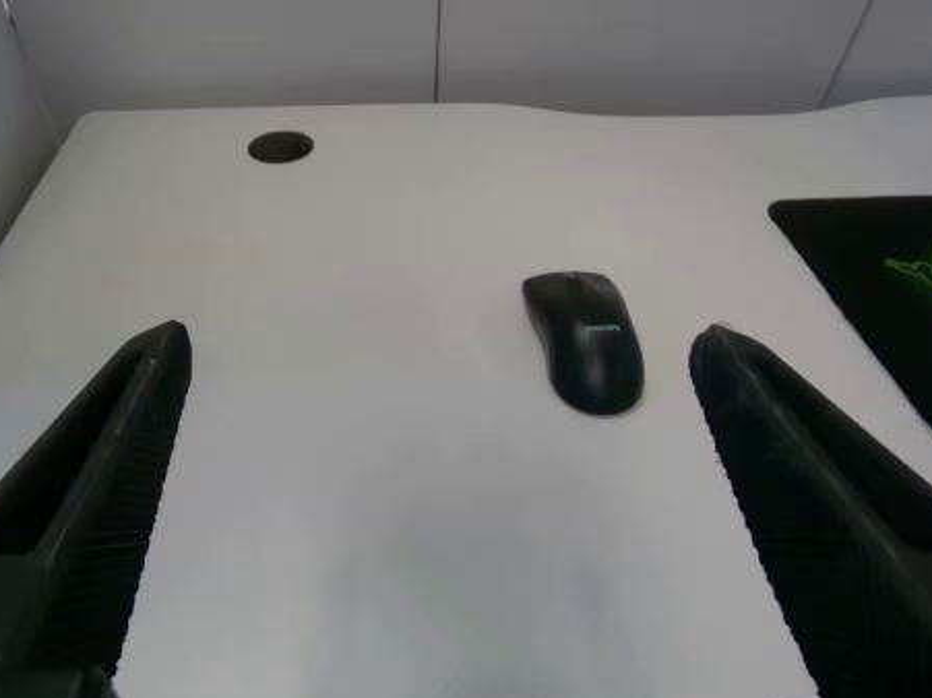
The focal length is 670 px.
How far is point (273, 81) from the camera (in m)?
0.667
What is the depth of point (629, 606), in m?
0.302
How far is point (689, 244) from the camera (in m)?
0.495
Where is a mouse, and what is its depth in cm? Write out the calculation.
Location: (575, 302)
Edges: (546, 355), (632, 326)
Apparent size = sqrt((632 - 546)**2 + (355 - 326)**2) = 91 px
Real size ~ 5.1 cm
Depth = focal length * real size / apparent size = 670 * 5.1 / 91 = 37.5 cm
